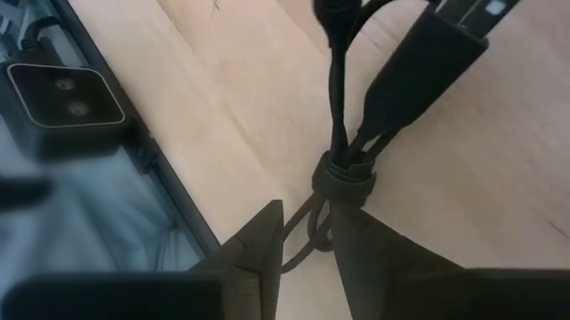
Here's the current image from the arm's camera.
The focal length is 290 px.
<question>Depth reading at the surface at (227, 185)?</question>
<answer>136 mm</answer>
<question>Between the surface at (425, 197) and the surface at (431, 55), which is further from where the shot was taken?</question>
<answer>The surface at (425, 197)</answer>
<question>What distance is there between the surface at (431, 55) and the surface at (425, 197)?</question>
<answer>46 mm</answer>
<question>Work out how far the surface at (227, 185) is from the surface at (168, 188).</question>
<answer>41 mm</answer>
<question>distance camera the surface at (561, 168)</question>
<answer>78 mm</answer>
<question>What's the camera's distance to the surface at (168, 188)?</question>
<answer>156 mm</answer>
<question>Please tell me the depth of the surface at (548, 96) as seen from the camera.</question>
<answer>77 mm</answer>
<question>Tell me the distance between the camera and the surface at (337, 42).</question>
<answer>83 mm</answer>
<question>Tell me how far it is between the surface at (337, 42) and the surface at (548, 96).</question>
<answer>58 mm</answer>
